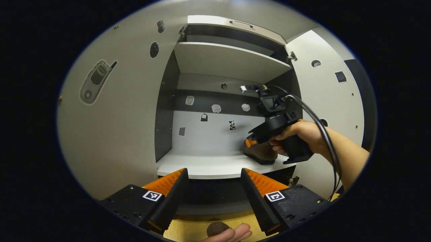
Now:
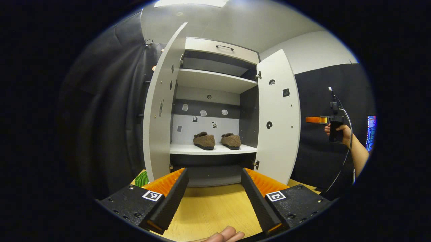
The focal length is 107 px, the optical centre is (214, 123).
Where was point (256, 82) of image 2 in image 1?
[289, 65]
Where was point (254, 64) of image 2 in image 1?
[282, 45]
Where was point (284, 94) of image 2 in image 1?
[339, 79]
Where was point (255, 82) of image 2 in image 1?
[289, 65]
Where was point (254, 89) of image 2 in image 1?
[287, 76]
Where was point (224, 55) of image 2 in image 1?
[241, 29]
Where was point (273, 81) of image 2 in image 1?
[317, 62]
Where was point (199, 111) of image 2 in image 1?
[210, 106]
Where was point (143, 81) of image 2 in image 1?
hidden
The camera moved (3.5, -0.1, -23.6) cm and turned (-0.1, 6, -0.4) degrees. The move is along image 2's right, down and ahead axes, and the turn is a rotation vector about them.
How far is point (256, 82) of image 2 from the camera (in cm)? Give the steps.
Same point in image 1: (289, 65)
Lens distortion: too large to triangulate
Depth ≈ 58.5 cm
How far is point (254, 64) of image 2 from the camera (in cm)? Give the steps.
Same point in image 1: (282, 45)
Lens distortion: too large to triangulate
Depth ≈ 58.3 cm
